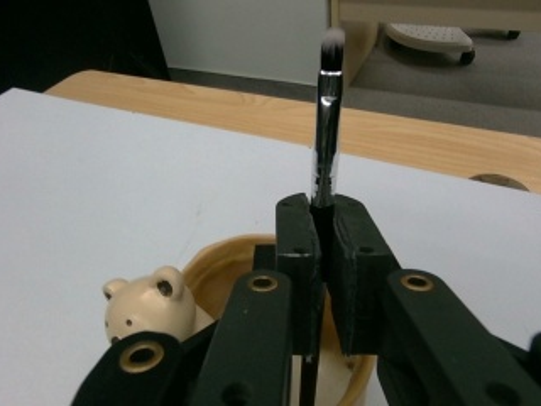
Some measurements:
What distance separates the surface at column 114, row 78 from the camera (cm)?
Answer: That's 50.0 centimetres.
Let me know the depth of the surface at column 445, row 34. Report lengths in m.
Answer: Somewhere near 1.550 metres.
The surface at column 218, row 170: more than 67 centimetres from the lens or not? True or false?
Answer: false
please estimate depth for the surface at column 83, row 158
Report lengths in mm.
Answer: Around 341 millimetres.
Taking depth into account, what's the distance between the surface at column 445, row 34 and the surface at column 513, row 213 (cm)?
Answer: Estimated: 162.4 centimetres.
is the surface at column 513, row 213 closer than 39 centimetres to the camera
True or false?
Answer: true
